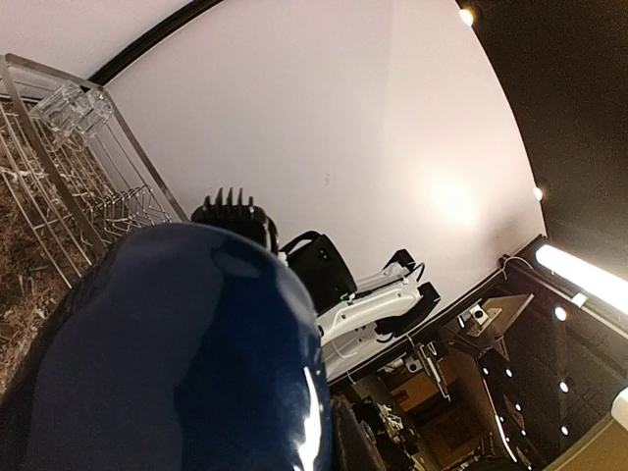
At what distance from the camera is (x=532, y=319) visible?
12.548 ft

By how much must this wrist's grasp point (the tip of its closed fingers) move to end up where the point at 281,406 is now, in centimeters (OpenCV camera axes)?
(-0.7, -2.0, -3.0)

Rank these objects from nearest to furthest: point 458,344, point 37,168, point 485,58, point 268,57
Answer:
1. point 37,168
2. point 268,57
3. point 485,58
4. point 458,344

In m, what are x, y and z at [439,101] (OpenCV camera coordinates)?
(0.328, -0.332, 0.741)

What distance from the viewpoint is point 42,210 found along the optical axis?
1.225 feet

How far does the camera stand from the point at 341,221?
800 millimetres

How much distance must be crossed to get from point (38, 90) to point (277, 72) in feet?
1.639

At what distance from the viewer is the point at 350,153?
0.756m

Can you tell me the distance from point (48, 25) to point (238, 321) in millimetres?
571

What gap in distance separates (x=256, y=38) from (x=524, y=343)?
5037 mm

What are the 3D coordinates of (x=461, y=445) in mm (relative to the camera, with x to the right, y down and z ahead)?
(2327, 3124, 3991)

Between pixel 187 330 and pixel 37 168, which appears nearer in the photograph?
pixel 187 330

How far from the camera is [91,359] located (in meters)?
0.056

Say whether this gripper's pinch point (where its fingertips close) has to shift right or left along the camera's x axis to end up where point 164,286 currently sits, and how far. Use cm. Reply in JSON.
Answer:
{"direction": "left", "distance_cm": 3.5}

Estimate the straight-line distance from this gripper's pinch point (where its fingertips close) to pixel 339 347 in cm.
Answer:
48.1

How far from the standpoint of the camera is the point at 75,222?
0.439 m

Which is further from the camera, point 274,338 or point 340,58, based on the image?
point 340,58

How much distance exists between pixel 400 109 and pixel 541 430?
5.893 meters

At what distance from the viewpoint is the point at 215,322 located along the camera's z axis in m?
0.068

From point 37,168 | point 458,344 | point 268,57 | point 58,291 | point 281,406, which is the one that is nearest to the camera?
point 281,406

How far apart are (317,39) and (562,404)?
5.294 meters

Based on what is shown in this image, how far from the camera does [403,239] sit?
834 millimetres

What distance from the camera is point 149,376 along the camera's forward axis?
0.183 feet

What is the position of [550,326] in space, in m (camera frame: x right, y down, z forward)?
(3.193, 1.166, 3.480)

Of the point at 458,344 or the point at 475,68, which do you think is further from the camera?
the point at 458,344

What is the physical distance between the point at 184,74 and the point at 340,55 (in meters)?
0.353

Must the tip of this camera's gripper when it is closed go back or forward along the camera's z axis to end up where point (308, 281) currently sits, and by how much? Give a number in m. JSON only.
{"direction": "forward", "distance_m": 0.166}
